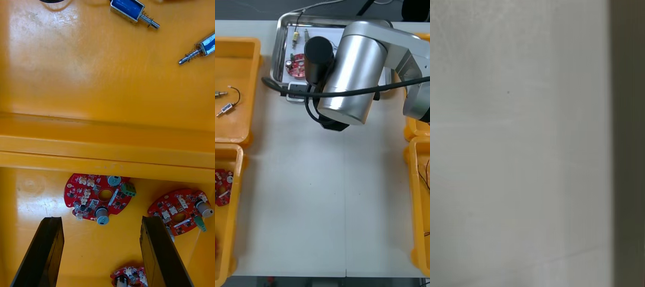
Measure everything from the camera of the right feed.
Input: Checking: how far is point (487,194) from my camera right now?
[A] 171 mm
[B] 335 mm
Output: [A]
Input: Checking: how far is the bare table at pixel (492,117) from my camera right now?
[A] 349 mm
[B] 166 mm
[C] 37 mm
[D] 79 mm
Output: [B]
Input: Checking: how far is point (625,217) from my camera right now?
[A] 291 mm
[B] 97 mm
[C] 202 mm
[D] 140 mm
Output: [C]
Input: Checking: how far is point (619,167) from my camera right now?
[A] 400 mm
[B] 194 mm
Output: [B]
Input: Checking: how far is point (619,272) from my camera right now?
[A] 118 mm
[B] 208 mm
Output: [B]
